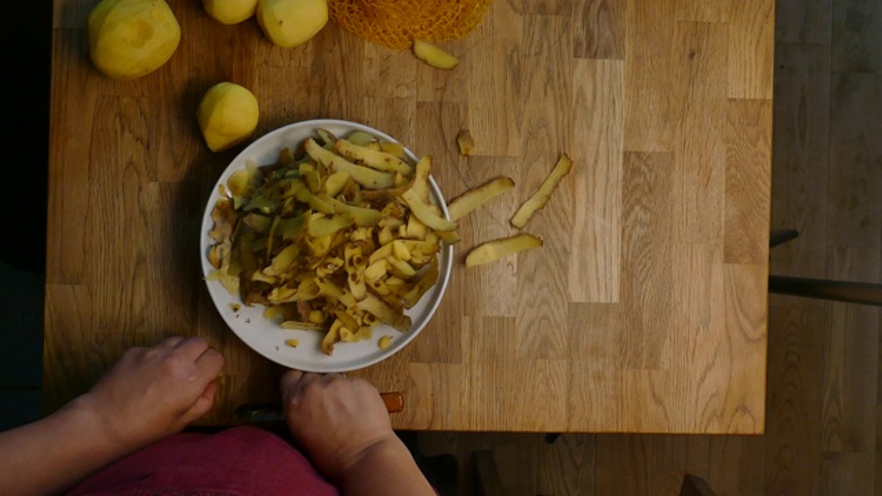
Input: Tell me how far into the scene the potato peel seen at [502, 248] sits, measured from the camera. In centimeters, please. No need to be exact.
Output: 131cm
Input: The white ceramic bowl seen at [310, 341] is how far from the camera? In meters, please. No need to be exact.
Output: 1.27m
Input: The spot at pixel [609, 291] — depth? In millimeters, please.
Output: 1331mm
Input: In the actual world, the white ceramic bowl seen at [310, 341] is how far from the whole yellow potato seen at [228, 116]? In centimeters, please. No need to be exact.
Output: 23cm
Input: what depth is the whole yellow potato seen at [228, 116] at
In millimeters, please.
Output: 1253mm
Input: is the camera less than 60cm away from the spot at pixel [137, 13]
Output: no
